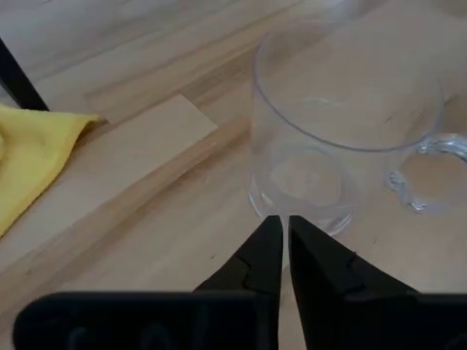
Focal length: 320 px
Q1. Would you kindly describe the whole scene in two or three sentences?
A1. A black gripper reaches in from the bottom of the view toward a clear, see-through cup with a handle. The cup is on a light wooden surface, and a yellow cloth lies at the left. A thin dark object is also partly visible near the cloth.

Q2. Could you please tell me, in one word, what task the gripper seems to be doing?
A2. Grasping

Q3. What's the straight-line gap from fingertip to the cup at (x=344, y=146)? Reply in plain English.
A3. Around 10.4 centimetres to the cup at (x=344, y=146).

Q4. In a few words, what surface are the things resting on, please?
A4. A light wooden surface

